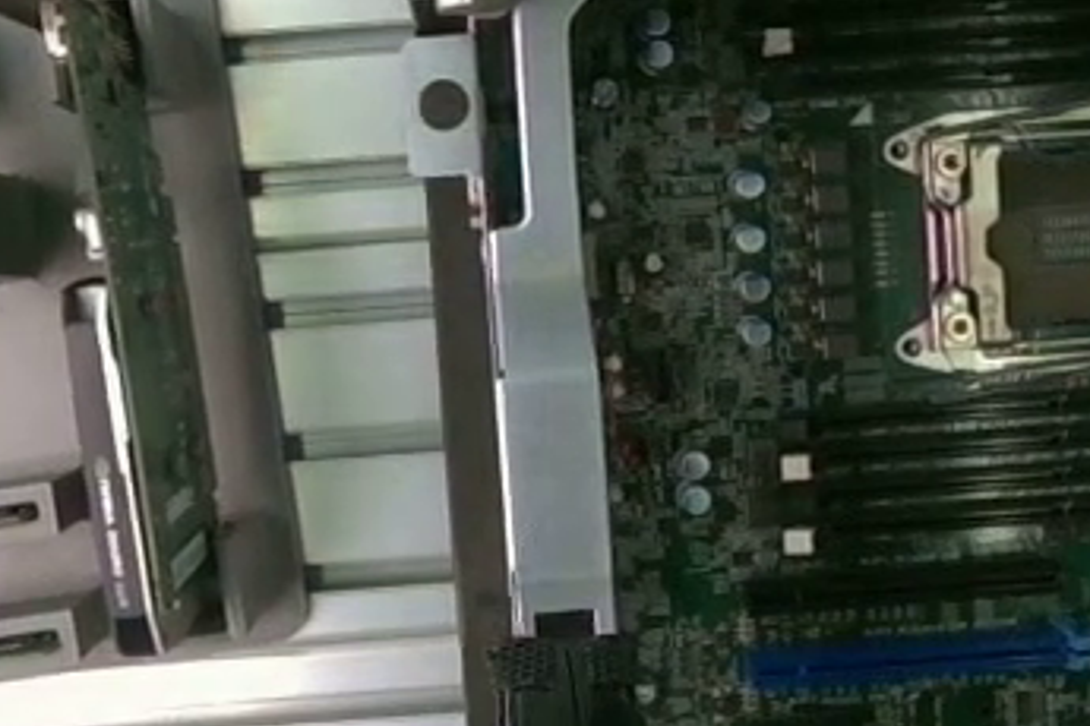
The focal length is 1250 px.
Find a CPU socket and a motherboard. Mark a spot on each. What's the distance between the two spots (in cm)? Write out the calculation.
CPU socket: pixel (1069, 216), depth ≈ 35.0 cm
Motherboard: pixel (1056, 276), depth ≈ 35.0 cm
Offset across the image ≈ 1.7 cm
Depth offset = 35.0 − 35.0 = 0.0 cm
Distance = √(offset across the image² + depth offset²) = √(1.7² + 0.0²) = 1.7 cm
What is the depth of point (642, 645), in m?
0.355
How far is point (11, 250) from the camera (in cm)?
34.2
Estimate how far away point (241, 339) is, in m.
0.365
